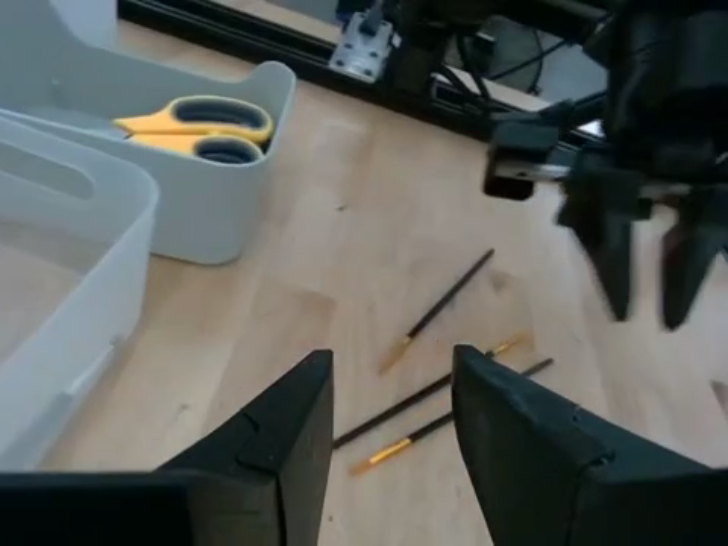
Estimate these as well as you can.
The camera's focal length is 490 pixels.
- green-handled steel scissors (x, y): Green-handled steel scissors not found.
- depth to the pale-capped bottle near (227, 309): Not in view.
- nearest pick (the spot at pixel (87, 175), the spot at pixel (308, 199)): The spot at pixel (87, 175).
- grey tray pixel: (211, 181)
